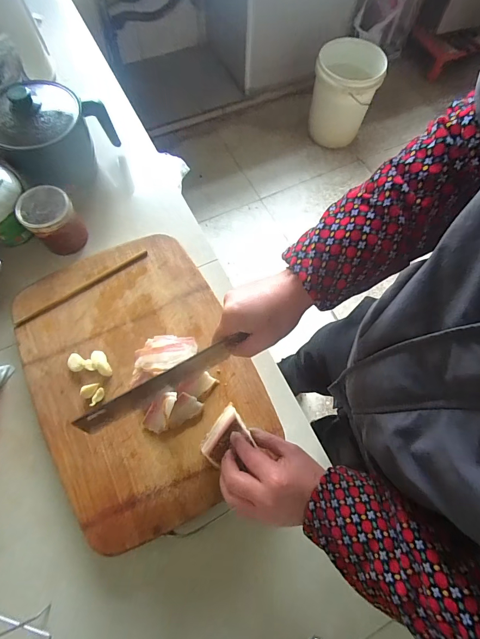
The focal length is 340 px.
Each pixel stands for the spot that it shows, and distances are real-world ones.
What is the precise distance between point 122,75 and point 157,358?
2065 millimetres

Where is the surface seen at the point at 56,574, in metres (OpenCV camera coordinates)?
(-0.245, 0.342, 0.452)

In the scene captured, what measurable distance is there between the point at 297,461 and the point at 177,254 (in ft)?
1.22

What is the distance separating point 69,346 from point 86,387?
2.97 inches

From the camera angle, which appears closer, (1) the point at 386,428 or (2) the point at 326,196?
(1) the point at 386,428

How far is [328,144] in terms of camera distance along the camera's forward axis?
1777mm

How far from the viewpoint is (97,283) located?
553 mm

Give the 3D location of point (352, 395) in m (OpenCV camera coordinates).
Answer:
(0.133, 0.090, 0.398)

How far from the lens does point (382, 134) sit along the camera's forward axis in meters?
1.76

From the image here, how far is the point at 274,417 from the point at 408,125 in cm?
191.2

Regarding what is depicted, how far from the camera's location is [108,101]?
0.81 meters

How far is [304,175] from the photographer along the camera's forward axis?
1.66 m

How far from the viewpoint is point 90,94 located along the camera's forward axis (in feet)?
2.69

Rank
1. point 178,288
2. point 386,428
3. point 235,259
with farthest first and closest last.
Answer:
1. point 235,259
2. point 178,288
3. point 386,428

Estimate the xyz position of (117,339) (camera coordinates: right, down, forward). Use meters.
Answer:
(-0.188, 0.031, 0.518)

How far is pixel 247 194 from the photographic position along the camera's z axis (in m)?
1.60

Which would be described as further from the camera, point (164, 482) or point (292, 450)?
point (164, 482)

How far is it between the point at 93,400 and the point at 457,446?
43.2 centimetres

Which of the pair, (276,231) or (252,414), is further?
(276,231)

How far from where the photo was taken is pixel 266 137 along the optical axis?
1687 mm

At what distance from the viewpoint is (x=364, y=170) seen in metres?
1.63

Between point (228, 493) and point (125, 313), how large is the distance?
0.31m

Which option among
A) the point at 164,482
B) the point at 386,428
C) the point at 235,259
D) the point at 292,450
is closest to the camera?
the point at 386,428
